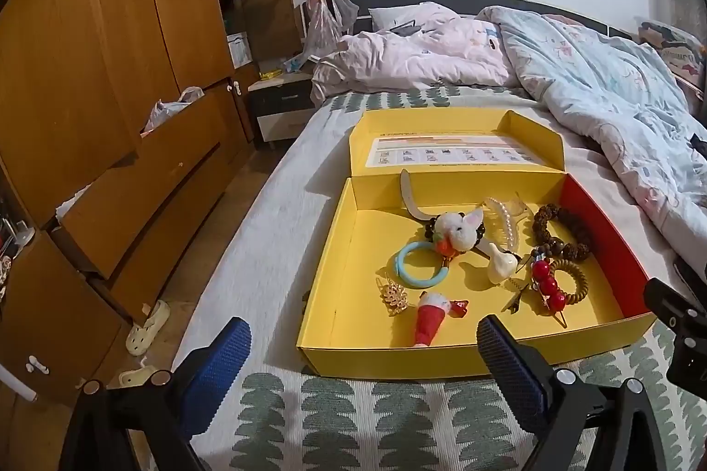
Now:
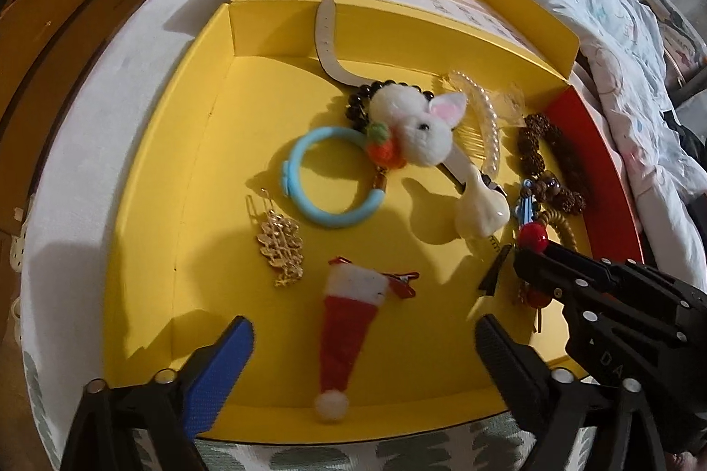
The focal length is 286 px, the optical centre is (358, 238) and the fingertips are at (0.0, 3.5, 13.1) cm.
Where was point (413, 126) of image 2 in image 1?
[454, 230]
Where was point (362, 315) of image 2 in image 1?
[436, 313]
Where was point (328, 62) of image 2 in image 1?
[412, 209]
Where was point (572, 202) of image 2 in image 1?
[575, 250]
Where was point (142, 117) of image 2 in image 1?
[309, 241]
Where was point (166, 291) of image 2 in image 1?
[329, 321]
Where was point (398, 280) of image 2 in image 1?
[456, 304]
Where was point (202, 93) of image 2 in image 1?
[345, 230]
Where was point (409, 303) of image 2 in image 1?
[464, 318]
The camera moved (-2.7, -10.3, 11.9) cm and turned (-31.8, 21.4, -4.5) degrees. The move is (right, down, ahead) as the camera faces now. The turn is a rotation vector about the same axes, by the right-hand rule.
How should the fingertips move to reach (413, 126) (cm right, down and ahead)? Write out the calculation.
In image 1: (454, 230)
Lens distortion: too large to triangulate
Depth by eye ≈ 13.4 cm
Right of the camera ≈ 2.7 cm
Down from the camera ≈ -5.7 cm
Offset = (right, down, depth) − fingertips = (2.7, -5.7, 13.4) − (0.0, 3.5, 13.1) = (2.7, -9.2, 0.3) cm
Between the fingers? no
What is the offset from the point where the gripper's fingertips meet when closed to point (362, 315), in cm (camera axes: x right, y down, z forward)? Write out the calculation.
In image 1: (436, 313)
Lens distortion: small
With the camera's turn undone = (436, 313) rotated by (31.8, -21.4, 4.5) degrees = (325, 150)
Disparity in y = 150 − 315 = -165 px
Pixels from centre = 150 − 238 = -88 px
Depth = (focal length × move down − pixels from centre × move ahead) / disparity = (286 × (-10.3) − (-88) × 11.9) / (-165) = (-2945.8 − (-1047.2)) / (-165) = -1898.6 / (-165) = 11.5 cm
Right of the camera = (x − centre x) × depth / focal length = (362 − 358) × 11.5 / 286 = 0.2 cm
Down from the camera = (y − centre y) × depth / focal length = (315 − 238) × 11.5 / 286 = 3.1 cm
Offset = (right, down, depth) − fingertips = (0.2, 3.1, 11.5) − (0.0, 3.5, 13.1) = (0.2, -0.4, -1.6) cm
Between the fingers? yes
